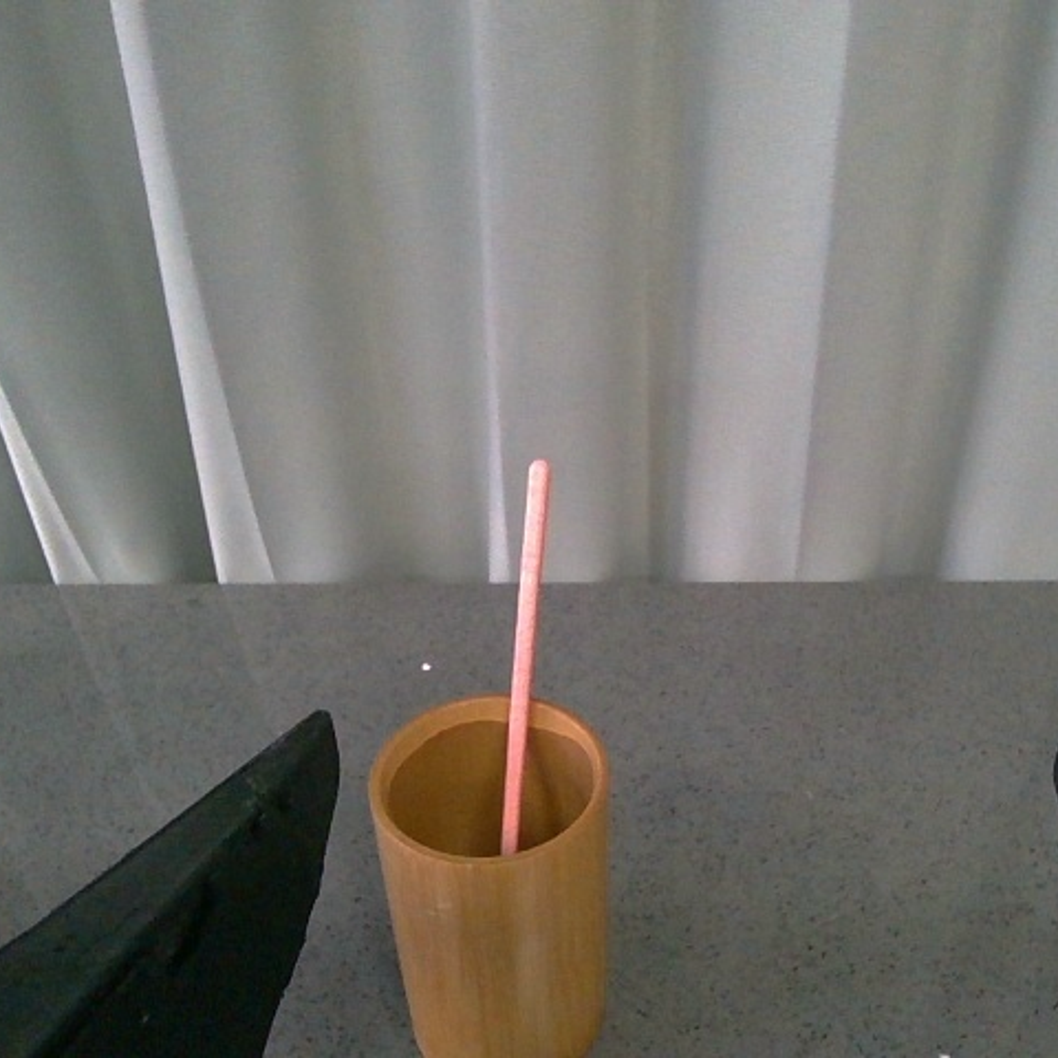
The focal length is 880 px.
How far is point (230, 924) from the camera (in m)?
0.077
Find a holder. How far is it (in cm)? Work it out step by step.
Location: (492, 893)
Edge pixels: (384, 877), (607, 877)
Size in the image = 607 - 384 = 223 px
Real size ≈ 7.7 cm
Depth = focal length · real size / size in the image = 880 · 7.7 / 223 = 30.4 cm
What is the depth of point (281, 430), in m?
0.585
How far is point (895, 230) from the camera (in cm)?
53.0
